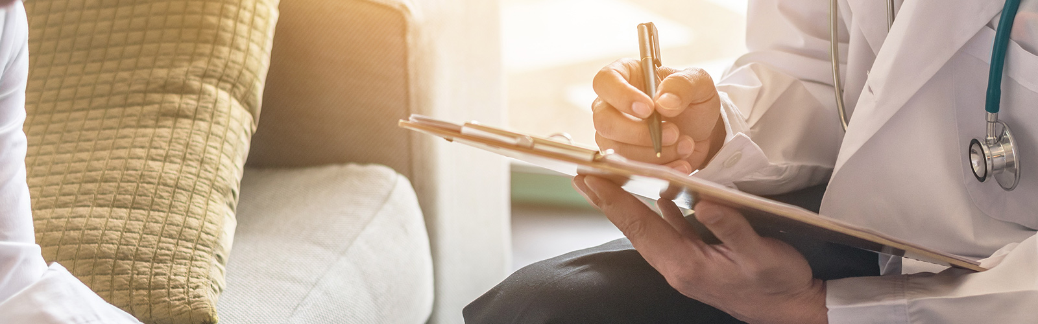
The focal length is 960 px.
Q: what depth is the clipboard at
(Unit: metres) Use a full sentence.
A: Relative to the camera, the clipboard sits at a depth of 0.49 meters.
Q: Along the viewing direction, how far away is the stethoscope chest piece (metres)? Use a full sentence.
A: The camera sees the stethoscope chest piece at a depth of 0.56 meters.
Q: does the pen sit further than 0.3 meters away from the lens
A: yes
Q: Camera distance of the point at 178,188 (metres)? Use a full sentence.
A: Judging by eye, the point at 178,188 is 0.66 meters from the camera.
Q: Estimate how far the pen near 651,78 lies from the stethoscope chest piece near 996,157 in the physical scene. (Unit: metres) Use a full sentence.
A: The direct distance between the stethoscope chest piece near 996,157 and the pen near 651,78 works out to 0.21 meters.
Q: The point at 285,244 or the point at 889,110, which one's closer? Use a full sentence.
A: In this photo, of the point at 889,110 and the point at 285,244, the one closer to the camera is the point at 889,110.
